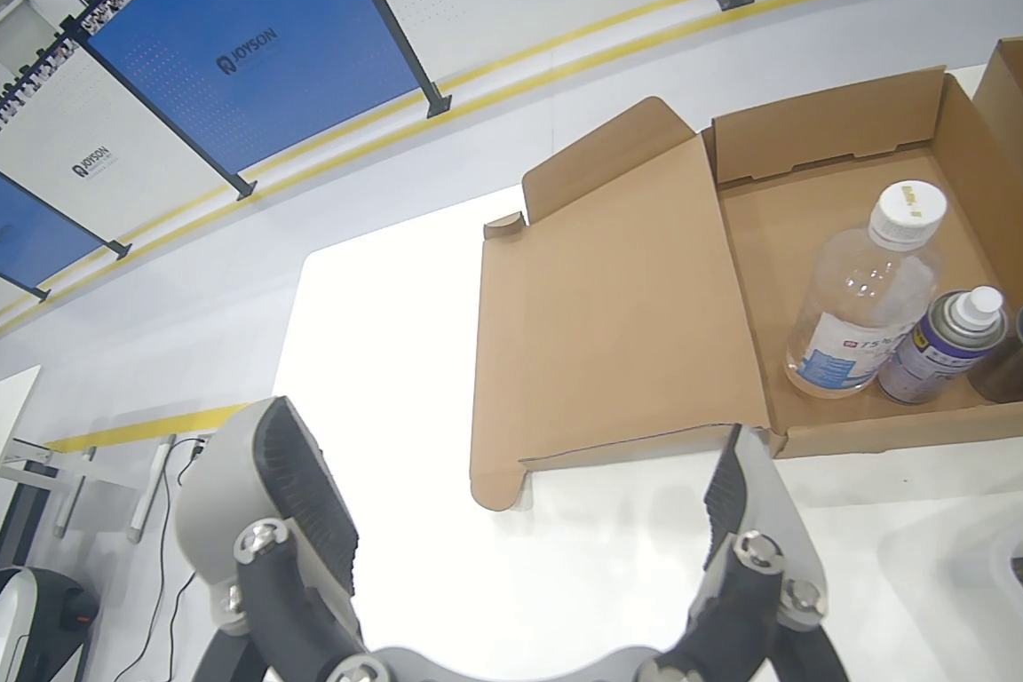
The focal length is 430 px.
Question: How far does the camera sit from the bottle at <876, 275>? Write numbers in words.
Answer: Nine inches

Question: Length of the straight line joining the spray can at <963, 327> and the bottle at <876, 275>? Write numbers in words.
Answer: Three inches

Question: How far away from the viewer does the cardboard box at <639, 314> sit? Write numbers in words.
Answer: Fifteen inches

Question: What's the camera depth reading for the spray can at <963, 327>? Write numbers in words.
Answer: Nine inches

Question: Is the bottle at <876, 275> small enough across to fit a 5 inches opening? Write 1 for yes and 0 for no.
Answer: 1

